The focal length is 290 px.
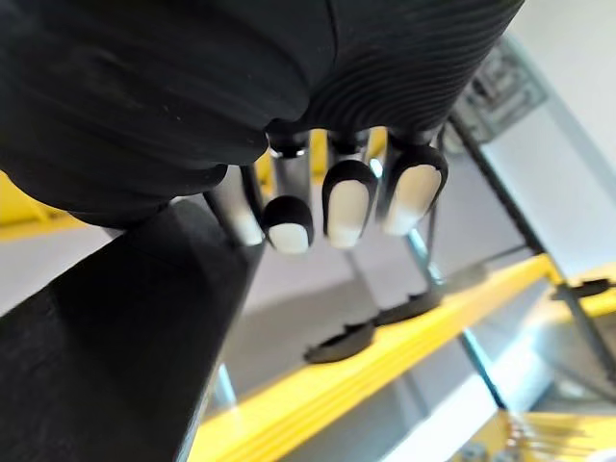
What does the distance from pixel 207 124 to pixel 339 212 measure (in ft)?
0.183

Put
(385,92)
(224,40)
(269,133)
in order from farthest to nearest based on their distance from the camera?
(269,133), (385,92), (224,40)

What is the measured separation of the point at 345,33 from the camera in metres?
0.057

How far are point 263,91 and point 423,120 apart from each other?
4.4 centimetres

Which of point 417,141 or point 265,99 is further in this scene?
point 417,141

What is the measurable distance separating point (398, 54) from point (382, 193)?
4.9 centimetres

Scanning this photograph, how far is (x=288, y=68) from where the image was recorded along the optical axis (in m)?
0.060

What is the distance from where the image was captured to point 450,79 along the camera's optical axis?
67 millimetres

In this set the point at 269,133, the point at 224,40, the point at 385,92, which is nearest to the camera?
the point at 224,40

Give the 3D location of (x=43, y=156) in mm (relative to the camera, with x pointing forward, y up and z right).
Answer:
(62, 18, -56)

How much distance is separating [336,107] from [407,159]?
27 mm

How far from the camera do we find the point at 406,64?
63 millimetres

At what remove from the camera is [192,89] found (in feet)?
0.178

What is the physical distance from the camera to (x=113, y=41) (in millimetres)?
45

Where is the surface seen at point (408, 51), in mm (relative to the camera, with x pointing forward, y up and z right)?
(59, 39, 22)

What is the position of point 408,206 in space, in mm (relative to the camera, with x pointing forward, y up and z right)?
(101, 12, 37)

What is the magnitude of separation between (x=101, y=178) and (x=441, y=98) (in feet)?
0.278

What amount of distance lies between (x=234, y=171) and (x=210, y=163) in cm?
1.7

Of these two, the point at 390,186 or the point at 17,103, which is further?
the point at 390,186

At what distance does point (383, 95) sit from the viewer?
7.3 cm

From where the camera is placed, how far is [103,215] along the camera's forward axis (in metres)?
0.090

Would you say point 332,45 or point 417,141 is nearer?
point 332,45

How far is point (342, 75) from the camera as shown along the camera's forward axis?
0.069 metres
